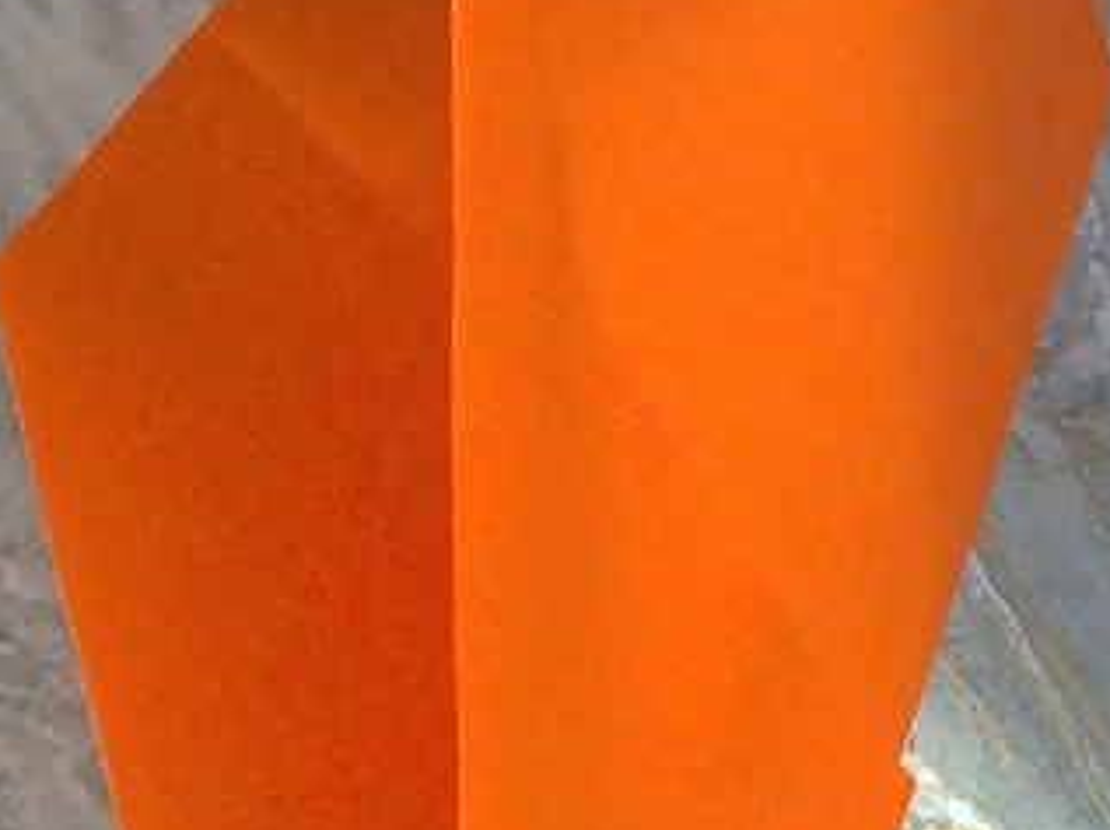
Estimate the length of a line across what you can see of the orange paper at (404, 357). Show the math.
True span ≈ 9.9 cm
Edge pixels: (12, 242), (974, 524)
Span in the image = √((974 − 12)² + (524 − 242)²) = 1002 px
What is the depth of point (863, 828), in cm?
12.3
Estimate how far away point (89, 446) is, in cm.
12.1
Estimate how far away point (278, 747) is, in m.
0.111
